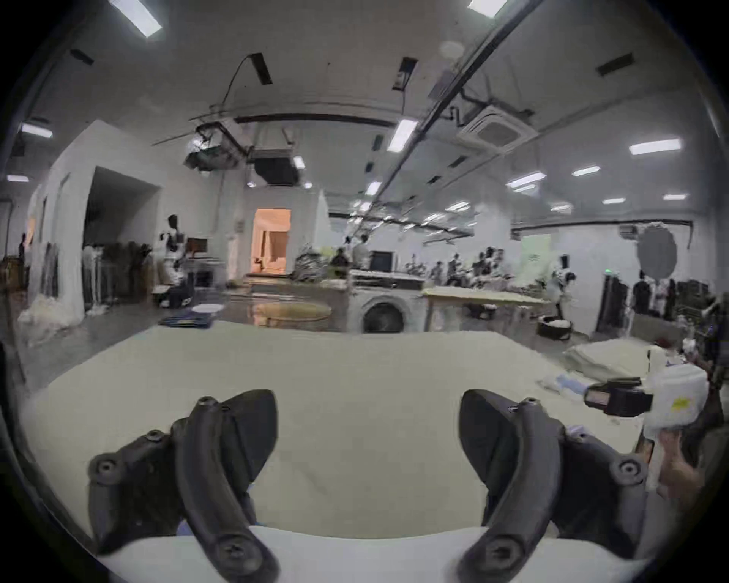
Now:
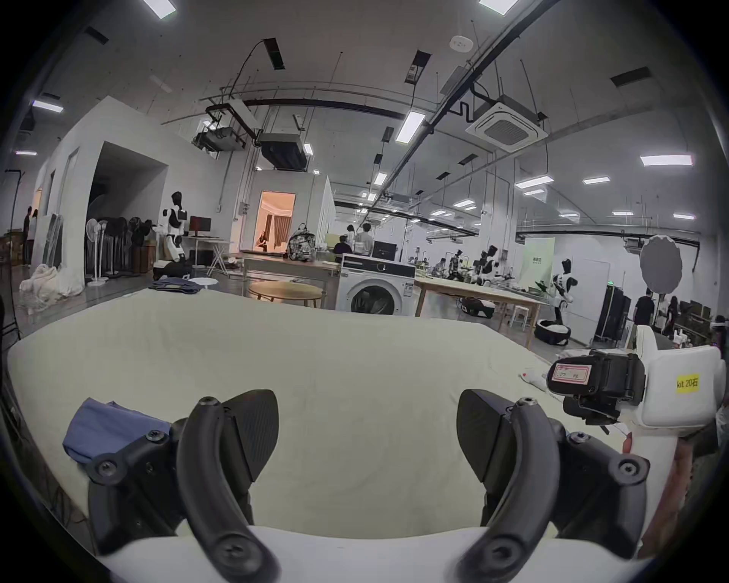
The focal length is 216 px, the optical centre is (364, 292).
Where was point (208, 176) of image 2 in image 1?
[201, 196]
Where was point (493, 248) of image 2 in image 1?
[491, 250]
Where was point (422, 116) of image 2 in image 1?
[413, 124]
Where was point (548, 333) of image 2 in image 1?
[550, 329]
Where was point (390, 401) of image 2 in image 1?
[432, 425]
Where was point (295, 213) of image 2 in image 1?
[291, 228]
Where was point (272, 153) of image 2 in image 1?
[264, 170]
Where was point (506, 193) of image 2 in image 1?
[499, 192]
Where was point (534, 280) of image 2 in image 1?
[533, 277]
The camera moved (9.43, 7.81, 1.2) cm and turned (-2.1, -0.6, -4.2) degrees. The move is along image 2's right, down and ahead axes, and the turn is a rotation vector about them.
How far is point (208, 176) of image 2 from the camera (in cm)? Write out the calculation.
In image 1: (201, 196)
Lens distortion: too large to triangulate
Depth: about 429.9 cm
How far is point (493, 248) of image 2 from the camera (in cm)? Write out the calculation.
In image 1: (491, 250)
Lens distortion: too large to triangulate
Depth: about 407.2 cm
